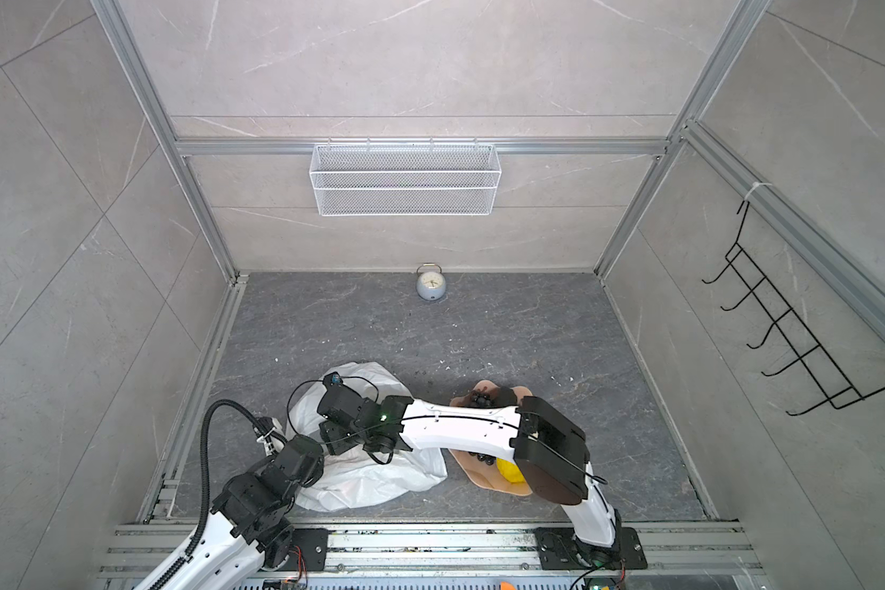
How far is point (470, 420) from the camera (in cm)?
53.8
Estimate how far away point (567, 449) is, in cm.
51.2
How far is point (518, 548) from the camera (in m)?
0.765
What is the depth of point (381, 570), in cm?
73.4
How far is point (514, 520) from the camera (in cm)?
80.1
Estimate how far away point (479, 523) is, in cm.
79.0
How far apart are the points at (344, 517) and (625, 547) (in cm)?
55.3
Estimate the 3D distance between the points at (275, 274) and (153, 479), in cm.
62.8
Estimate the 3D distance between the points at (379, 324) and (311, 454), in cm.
51.5
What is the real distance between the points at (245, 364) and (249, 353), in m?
0.034
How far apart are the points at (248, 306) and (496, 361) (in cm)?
72.9
